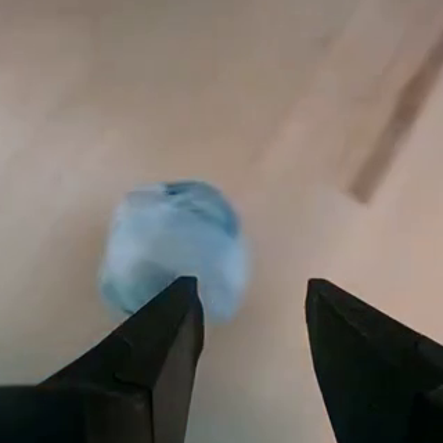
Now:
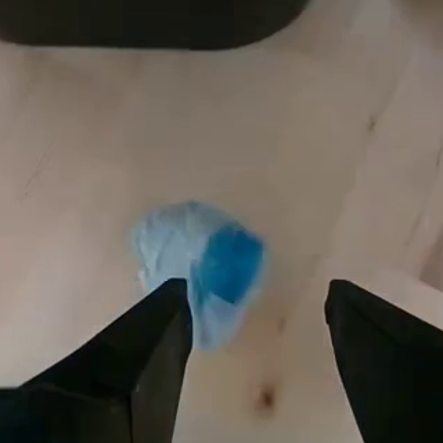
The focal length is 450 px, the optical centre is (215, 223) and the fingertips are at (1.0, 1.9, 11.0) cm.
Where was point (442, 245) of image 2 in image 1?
[370, 166]
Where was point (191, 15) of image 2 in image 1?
out of view
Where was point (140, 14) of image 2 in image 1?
out of view
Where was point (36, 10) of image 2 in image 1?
out of view
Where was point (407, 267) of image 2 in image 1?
[338, 183]
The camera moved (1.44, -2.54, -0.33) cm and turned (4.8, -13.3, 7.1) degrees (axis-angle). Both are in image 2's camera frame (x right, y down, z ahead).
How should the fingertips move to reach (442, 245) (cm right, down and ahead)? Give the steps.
Match in image 1: (370, 166)
Lens distortion: small
Corrected for the turn = (370, 166) rotated by (-4.8, 13.3, -7.1) degrees = (490, 172)
Shift in y = 172 - 245 = -73 px
Pixels from centre = 172 - 223 = -51 px
Depth = (focal length × move down - pixels from centre × move ahead) / shift = (450 × (-2.54) - (-51) × (-0.33)) / (-73) = (-1143 - 16.83) / (-73) = -1159.83 / (-73) = 15.9 cm
Right of the camera = (x - centre x) × depth / focal length = (442 - 215) × 15.9 / 450 = 8.0 cm
Down from the camera = (y - centre y) × depth / focal length = (245 - 223) × 15.9 / 450 = 0.8 cm
Offset = (right, down, depth) - fingertips = (8.0, 0.8, 15.9) - (1.0, 1.9, 11.0) = (7.0, -1.1, 4.9) cm
Between the fingers? no
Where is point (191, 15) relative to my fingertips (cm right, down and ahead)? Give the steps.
Match in image 1: out of view, so can't triangulate
Depth by eye ≈ 14.3 cm
Right of the camera = (x - centre x) × depth / focal length = (191 - 215) × 14.3 / 450 = -0.8 cm
Down from the camera = (y - centre y) × depth / focal length = (15 - 223) × 14.3 / 450 = -6.6 cm
Offset = (right, down, depth) - fingertips = (-0.8, -6.6, 14.3) - (1.0, 1.9, 11.0) = (-1.8, -8.5, 3.3) cm
Between the fingers? no
